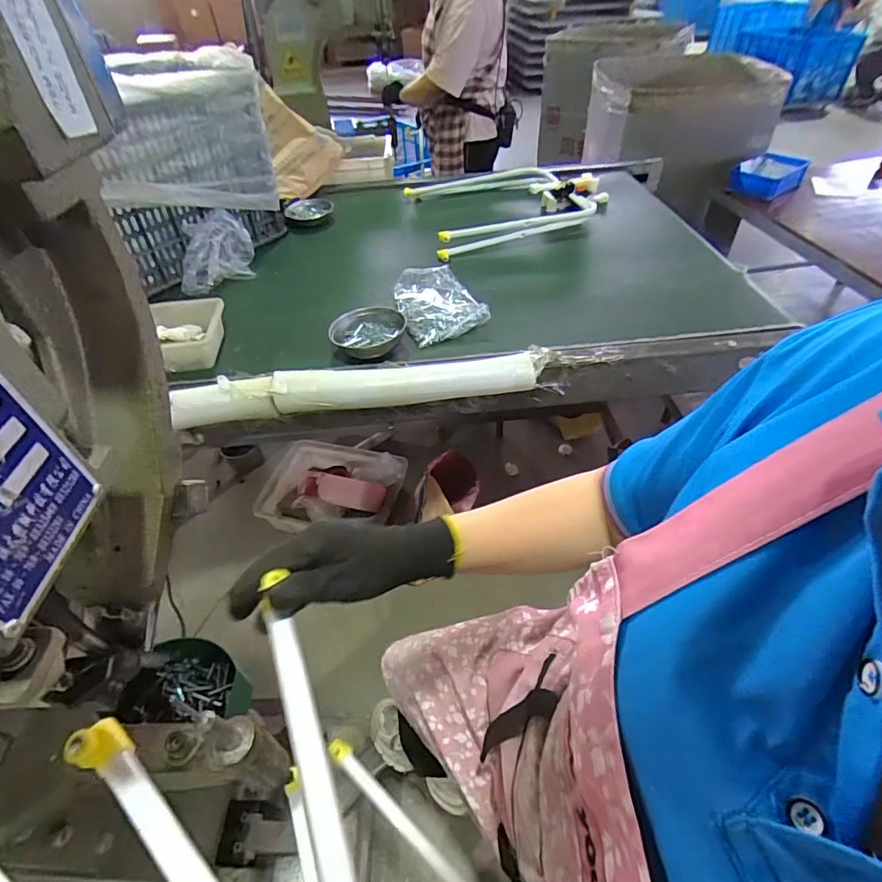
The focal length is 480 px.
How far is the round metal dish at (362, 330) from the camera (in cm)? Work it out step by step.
Edge pixels: (327, 332), (405, 332)
Actual size ≈ 15.3 cm
Size in pixels = 405 - 327 = 78 px
Depth = focal length * actual size / size in pixels = 480 * 15.3 / 78 = 94.2 cm
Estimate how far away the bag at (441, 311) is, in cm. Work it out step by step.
Edge pixels: (412, 339), (487, 304)
Actual size ≈ 18.3 cm
Size in pixels = sqrt((487 - 412)^2 + (339 - 304)^2) = 83 px
Depth = focal length * actual size / size in pixels = 480 * 18.3 / 83 = 105.8 cm
